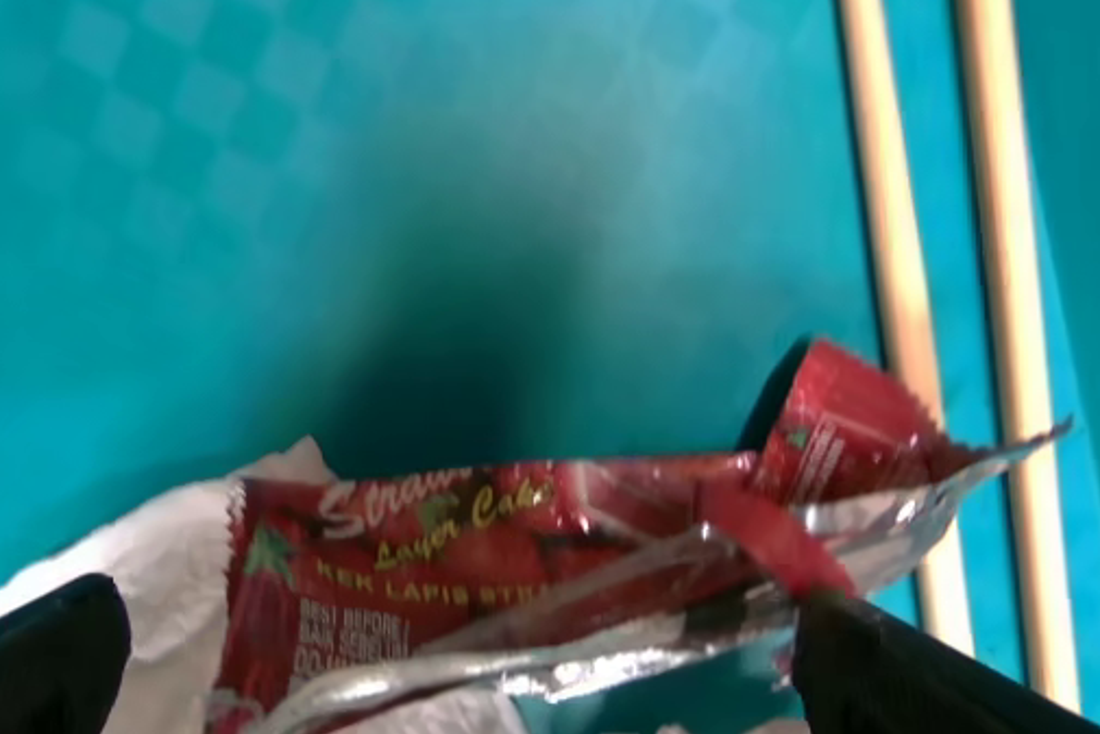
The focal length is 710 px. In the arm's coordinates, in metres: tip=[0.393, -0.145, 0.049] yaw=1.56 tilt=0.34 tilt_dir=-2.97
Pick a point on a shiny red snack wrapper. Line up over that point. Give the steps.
Shiny red snack wrapper: at (550, 563)
Where the gripper would land: (473, 516)
Offset right in the picture: about 0.015 m
Offset up in the picture: about -0.008 m
Picture right, in the arm's axes = (cos(yaw), sin(yaw)) = (cos(1.56), sin(1.56)) = (0.011, 1.000)
Picture up, in the arm's axes = (-sin(yaw), cos(yaw)) = (-1.000, 0.011)
Move = offset right * picture right + offset up * picture up = 0.015 * (0.011, 1.000) + (-0.008) * (-1.000, 0.011) = (0.008, 0.015) m
New position = tip + move = (0.393, -0.145) + (0.008, 0.015) = (0.401, -0.130) m
Length of the move = sqrt(0.008^2 + 0.015^2) = 0.017 m
Lined up to begin with (within 0.02 m)? 0.017 < 0.02, so yes
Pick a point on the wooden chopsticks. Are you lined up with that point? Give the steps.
Wooden chopsticks: at (898, 255)
Where the gripper would land: (473, 516)
Offset right in the picture: about 0.077 m
Offset up in the picture: about 0.051 m
Picture right, in the arm's axes = (cos(yaw), sin(yaw)) = (cos(1.56), sin(1.56)) = (0.011, 1.000)
Picture up, in the arm's axes = (-sin(yaw), cos(yaw)) = (-1.000, 0.011)
Move = offset right * picture right + offset up * picture up = 0.077 * (0.011, 1.000) + 0.051 * (-1.000, 0.011) = (-0.050, 0.078) m
New position = tip + move = (0.393, -0.145) + (-0.050, 0.078) = (0.343, -0.067) m
Length of the move = sqrt((-0.050)^2 + 0.078^2) = 0.093 m
Lined up (within 0.02 m)? 0.093 >= 0.02, so no
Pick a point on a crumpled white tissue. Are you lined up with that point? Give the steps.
Crumpled white tissue: at (136, 571)
Where the gripper would land: (473, 516)
Offset right in the picture: about -0.066 m
Offset up in the picture: about -0.012 m
Picture right, in the arm's axes = (cos(yaw), sin(yaw)) = (cos(1.56), sin(1.56)) = (0.011, 1.000)
Picture up, in the arm's axes = (-sin(yaw), cos(yaw)) = (-1.000, 0.011)
Move = offset right * picture right + offset up * picture up = -0.066 * (0.011, 1.000) + (-0.012) * (-1.000, 0.011) = (0.011, -0.066) m
New position = tip + move = (0.393, -0.145) + (0.011, -0.066) = (0.404, -0.211) m
Length of the move = sqrt(0.011^2 + (-0.066)^2) = 0.067 m
Lined up (within 0.02 m)? 0.067 >= 0.02, so no
